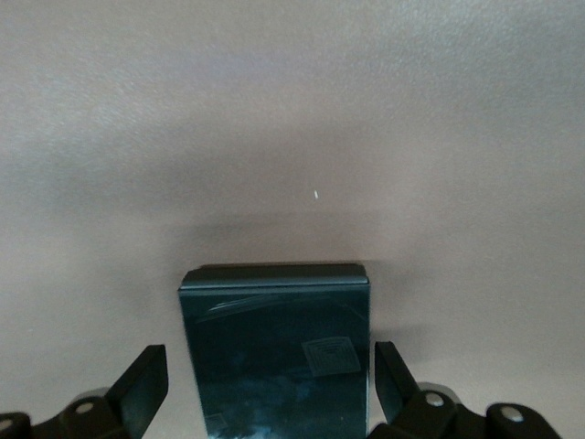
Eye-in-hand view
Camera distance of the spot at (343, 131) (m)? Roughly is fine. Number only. 0.13
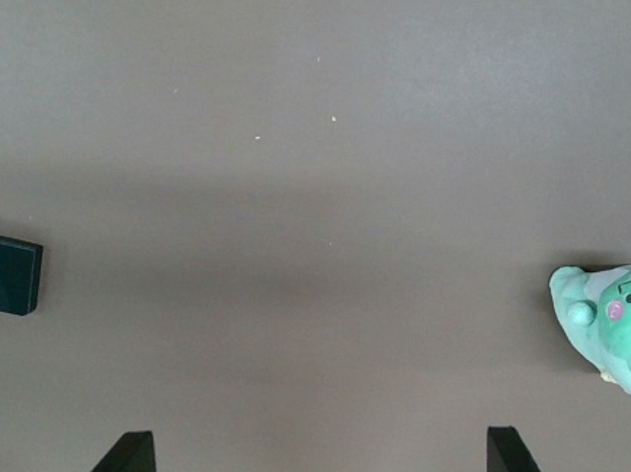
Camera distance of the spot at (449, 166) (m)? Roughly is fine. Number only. 0.59
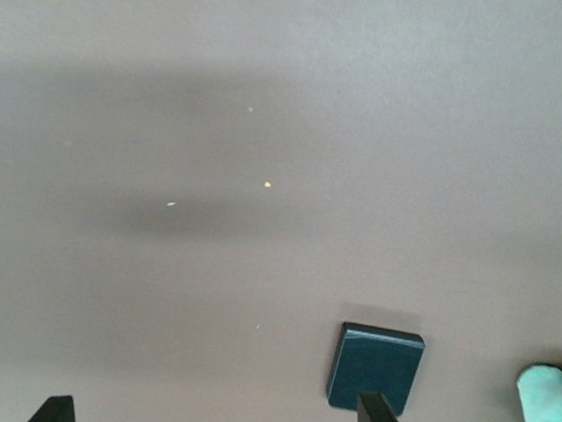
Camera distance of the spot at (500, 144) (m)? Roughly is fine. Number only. 0.39
